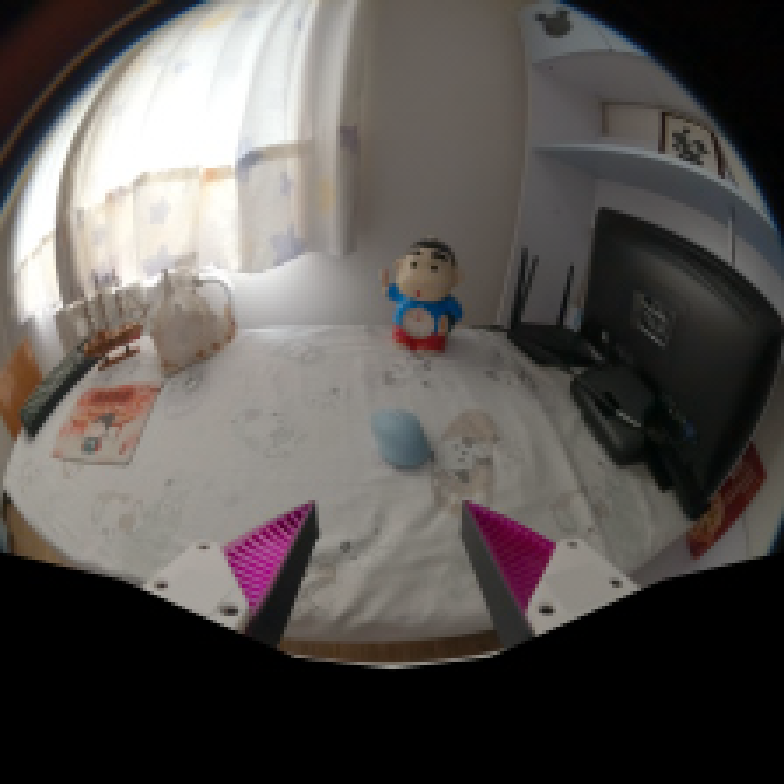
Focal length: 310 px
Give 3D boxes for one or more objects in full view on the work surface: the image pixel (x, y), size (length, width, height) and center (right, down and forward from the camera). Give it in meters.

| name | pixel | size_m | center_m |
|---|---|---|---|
| light blue computer mouse | [400, 439] | [0.089, 0.054, 0.033] | [0.008, 0.059, 0.396] |

